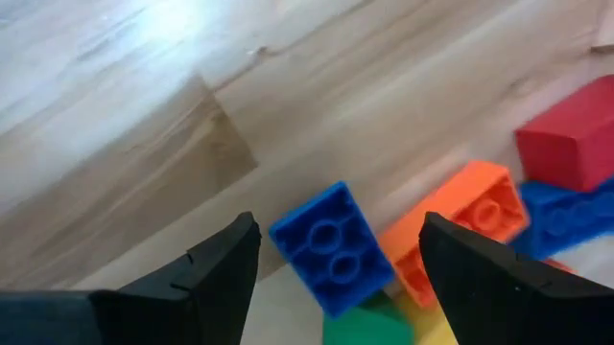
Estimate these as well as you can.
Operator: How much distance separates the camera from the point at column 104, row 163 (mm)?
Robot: approximately 105 millimeters
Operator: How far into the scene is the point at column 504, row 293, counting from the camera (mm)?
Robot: approximately 65 millimeters
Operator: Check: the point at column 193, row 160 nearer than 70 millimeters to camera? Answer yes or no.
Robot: no
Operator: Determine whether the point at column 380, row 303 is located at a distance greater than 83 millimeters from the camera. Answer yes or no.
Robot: yes
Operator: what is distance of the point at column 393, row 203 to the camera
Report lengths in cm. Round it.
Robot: approximately 14 centimeters
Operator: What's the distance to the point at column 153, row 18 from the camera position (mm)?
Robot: approximately 99 millimeters
